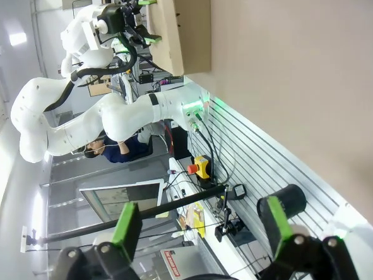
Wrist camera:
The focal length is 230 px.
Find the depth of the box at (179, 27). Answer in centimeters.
Roughly 44.5 cm.

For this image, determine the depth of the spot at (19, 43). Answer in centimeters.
About 305.8 cm.

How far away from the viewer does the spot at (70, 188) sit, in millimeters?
It's roughly 3870 mm from the lens.

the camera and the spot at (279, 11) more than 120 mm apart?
Yes

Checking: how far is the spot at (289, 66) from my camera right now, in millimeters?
284 mm from the camera.

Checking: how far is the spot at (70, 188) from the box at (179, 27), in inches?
Approximately 166.4 in.

